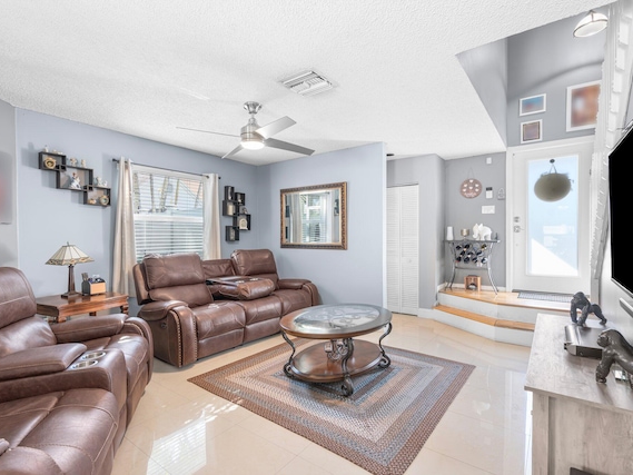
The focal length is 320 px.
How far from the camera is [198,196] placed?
476cm

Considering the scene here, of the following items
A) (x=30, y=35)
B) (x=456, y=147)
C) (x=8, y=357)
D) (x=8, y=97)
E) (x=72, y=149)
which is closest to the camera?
(x=8, y=357)

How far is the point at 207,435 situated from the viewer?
2051 mm

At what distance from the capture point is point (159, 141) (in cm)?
423

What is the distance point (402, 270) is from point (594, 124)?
3161mm

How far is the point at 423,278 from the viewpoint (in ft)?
16.6

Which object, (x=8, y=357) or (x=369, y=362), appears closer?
(x=8, y=357)

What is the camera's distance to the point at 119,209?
371cm

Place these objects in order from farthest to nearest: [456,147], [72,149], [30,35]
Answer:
[456,147] > [72,149] > [30,35]

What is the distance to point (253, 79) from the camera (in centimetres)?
252

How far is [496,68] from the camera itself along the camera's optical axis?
4022mm

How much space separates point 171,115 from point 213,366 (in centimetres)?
261

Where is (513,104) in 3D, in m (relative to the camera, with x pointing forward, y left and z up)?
(4.84, -2.91, 1.98)

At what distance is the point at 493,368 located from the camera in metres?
3.10

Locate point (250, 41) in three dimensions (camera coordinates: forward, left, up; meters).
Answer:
(2.03, 0.42, 1.26)

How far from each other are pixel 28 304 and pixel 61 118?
2.26 metres

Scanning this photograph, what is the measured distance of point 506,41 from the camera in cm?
487

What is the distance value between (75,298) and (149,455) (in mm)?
1872

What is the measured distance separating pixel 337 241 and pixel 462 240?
1905mm

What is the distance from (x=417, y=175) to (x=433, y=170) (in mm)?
243

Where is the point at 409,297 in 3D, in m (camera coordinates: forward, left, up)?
(5.18, -1.49, -0.96)

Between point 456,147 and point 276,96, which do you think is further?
point 456,147

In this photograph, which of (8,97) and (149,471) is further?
(8,97)
